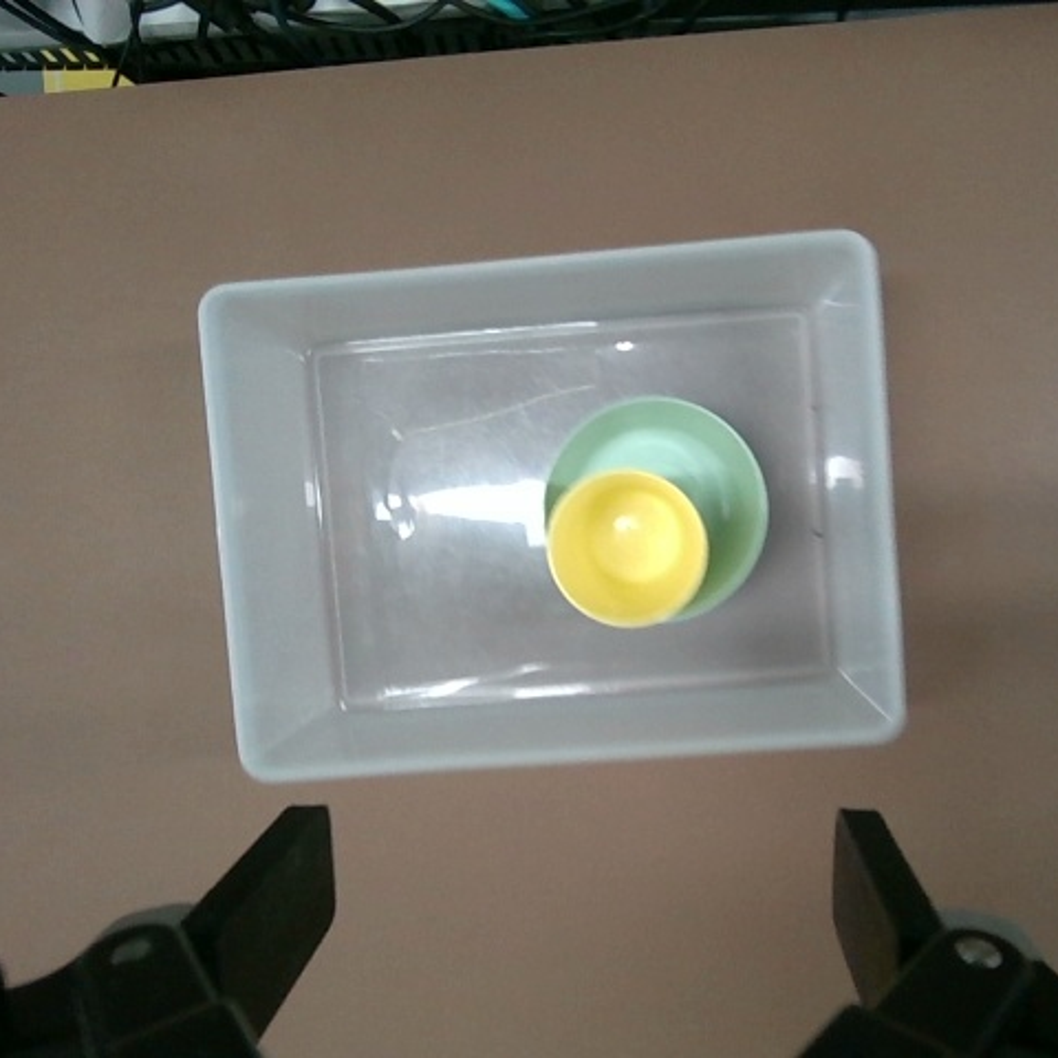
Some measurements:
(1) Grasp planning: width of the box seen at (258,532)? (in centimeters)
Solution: 33 centimeters
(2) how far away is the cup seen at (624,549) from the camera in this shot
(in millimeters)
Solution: 413 millimeters
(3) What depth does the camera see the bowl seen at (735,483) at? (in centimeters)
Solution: 47 centimeters
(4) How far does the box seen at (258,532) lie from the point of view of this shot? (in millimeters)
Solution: 443 millimeters
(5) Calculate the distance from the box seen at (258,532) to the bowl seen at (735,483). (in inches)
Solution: 10 inches
